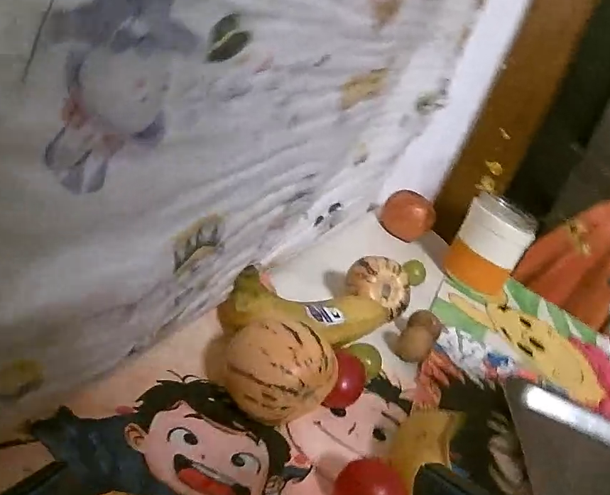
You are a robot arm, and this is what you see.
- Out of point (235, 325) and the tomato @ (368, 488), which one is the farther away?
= point (235, 325)
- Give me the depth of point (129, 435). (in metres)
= 0.201
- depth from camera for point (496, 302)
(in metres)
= 0.611
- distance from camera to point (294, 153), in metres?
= 0.232
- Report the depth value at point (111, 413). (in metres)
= 0.205
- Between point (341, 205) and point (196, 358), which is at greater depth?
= point (341, 205)
